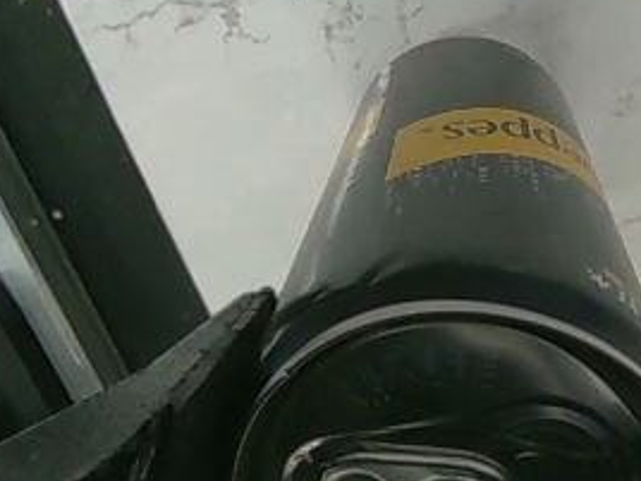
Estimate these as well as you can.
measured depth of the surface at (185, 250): 274 mm
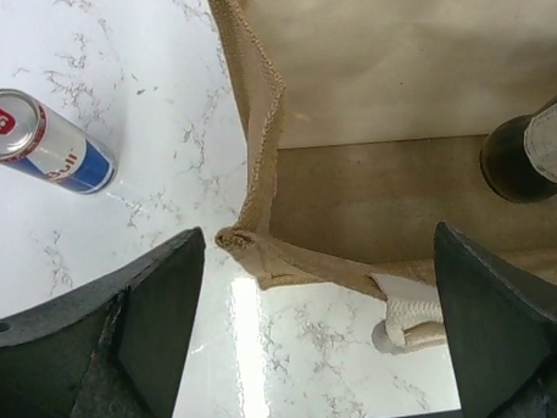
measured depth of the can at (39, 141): 347 mm
